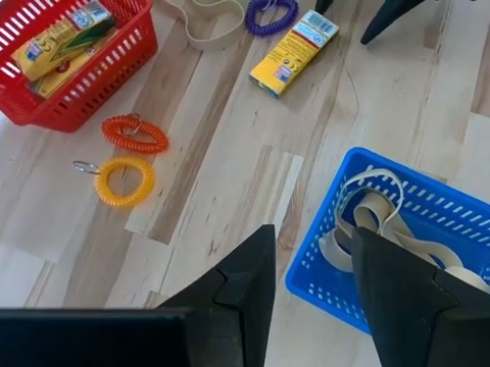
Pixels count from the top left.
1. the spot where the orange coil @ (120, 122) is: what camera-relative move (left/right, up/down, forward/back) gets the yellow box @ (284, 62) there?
Left by 15.4 cm, then down by 5.6 cm, then forward by 0.1 cm.
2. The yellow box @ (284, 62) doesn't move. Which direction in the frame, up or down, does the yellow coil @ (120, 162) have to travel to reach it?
Up.
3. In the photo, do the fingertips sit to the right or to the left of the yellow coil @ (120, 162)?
Right.
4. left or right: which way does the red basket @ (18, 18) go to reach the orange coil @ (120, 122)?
Right.
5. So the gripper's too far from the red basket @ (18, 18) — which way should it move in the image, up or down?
Up.
